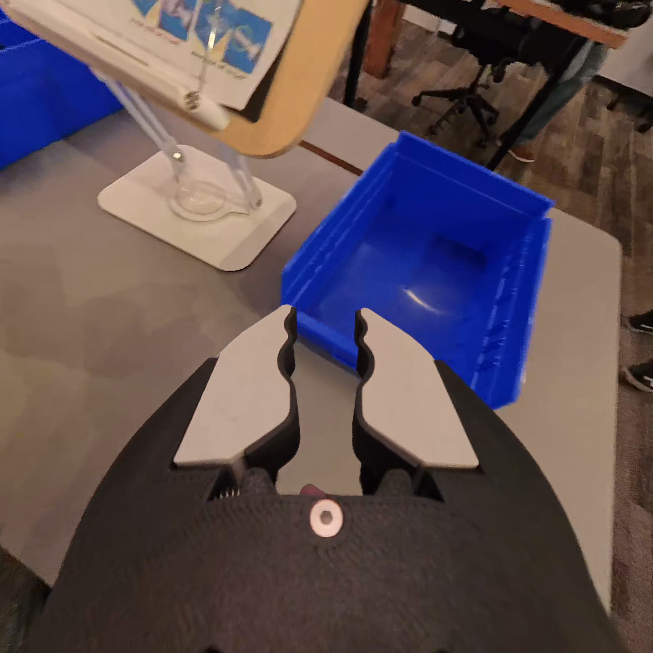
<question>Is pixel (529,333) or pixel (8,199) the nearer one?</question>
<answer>Pixel (529,333)</answer>
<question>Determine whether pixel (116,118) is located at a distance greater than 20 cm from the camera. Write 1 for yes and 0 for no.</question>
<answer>1</answer>
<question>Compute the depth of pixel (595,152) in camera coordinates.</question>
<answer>229.2 cm</answer>
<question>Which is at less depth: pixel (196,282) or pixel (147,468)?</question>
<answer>Pixel (147,468)</answer>
